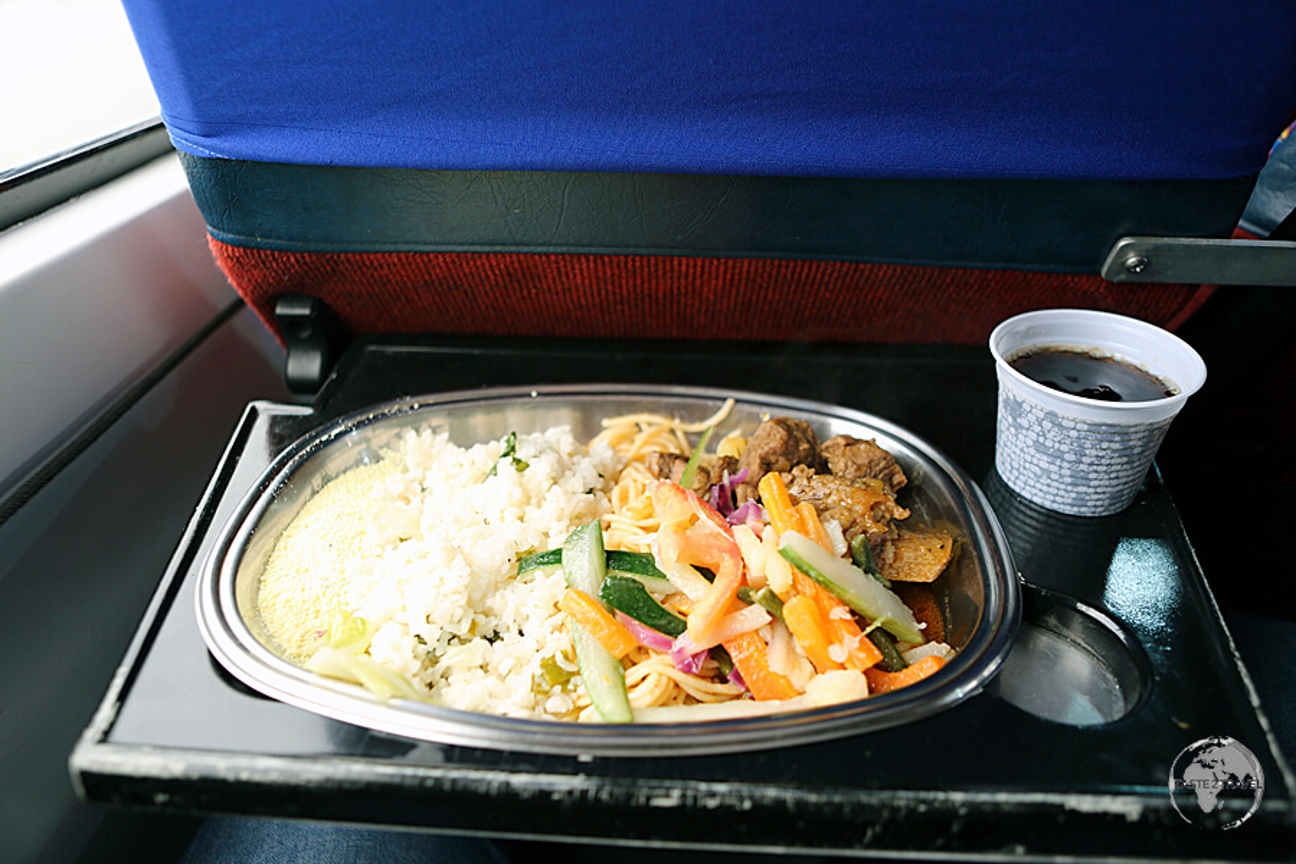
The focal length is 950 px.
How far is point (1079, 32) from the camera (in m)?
0.293
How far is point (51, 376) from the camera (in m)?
0.362
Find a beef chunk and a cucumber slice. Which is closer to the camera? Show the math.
Beef chunk: pixel (848, 503), depth ≈ 32.7 cm
Cucumber slice: pixel (851, 586), depth ≈ 29.0 cm
Depths: 29.0 < 32.7
Closer: cucumber slice
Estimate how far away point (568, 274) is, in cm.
36.4
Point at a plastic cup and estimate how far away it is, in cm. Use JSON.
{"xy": [1085, 428], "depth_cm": 30.3}
